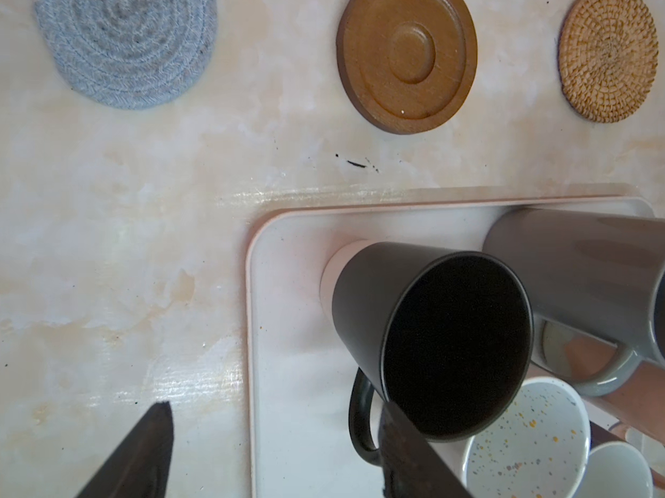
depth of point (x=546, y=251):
27.6 cm
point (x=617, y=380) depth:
24.0 cm
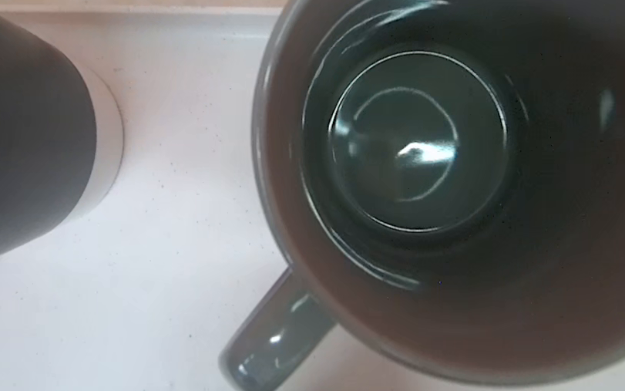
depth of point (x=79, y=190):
18.0 cm
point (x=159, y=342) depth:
21.9 cm
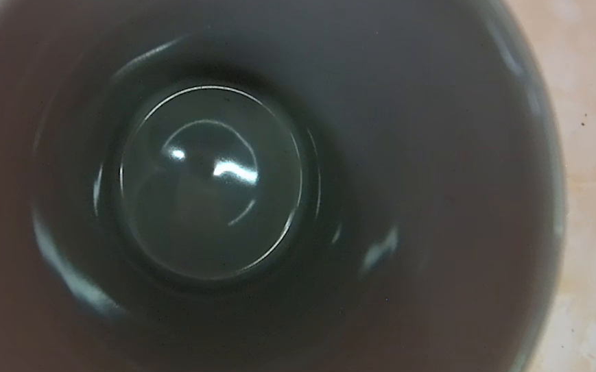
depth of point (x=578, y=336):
26.5 cm
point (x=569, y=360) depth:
26.3 cm
